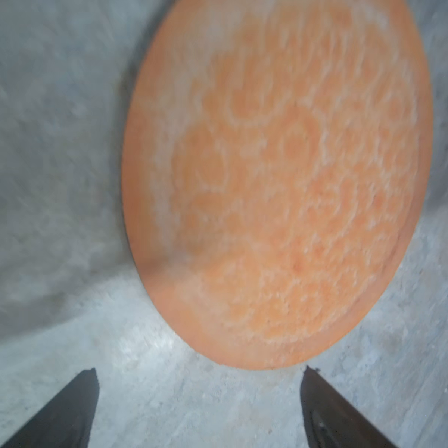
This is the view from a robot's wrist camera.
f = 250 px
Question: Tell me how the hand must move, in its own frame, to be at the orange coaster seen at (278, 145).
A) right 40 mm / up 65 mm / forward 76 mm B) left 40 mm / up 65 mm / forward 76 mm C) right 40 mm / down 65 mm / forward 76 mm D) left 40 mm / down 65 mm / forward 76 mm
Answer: A

